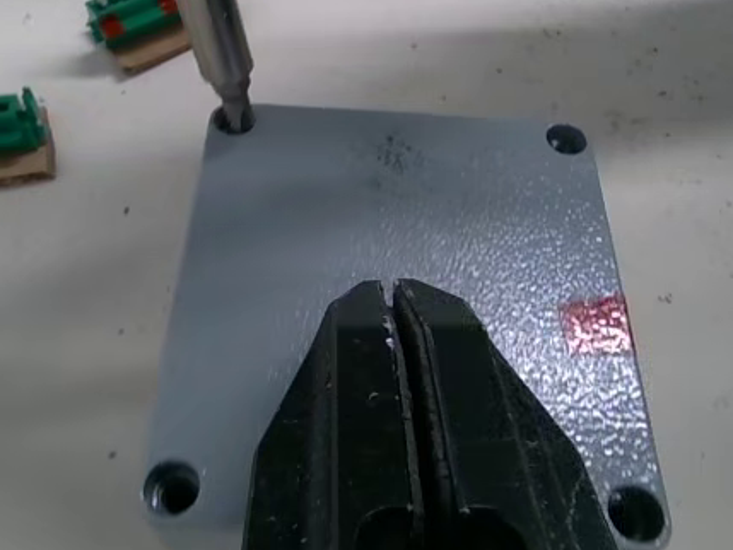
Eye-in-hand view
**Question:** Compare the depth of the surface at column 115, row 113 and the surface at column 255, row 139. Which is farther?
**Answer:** The surface at column 115, row 113.

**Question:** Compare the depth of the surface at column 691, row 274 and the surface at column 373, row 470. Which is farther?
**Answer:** The surface at column 691, row 274.

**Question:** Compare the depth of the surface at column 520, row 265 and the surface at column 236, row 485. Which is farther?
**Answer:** The surface at column 520, row 265.

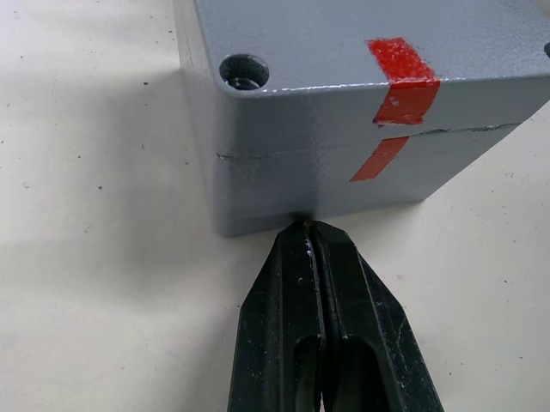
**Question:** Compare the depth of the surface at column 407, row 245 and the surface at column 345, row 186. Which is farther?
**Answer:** The surface at column 407, row 245.

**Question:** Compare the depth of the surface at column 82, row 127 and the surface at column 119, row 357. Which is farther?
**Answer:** The surface at column 82, row 127.

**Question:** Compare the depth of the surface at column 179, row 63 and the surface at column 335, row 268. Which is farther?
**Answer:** The surface at column 179, row 63.

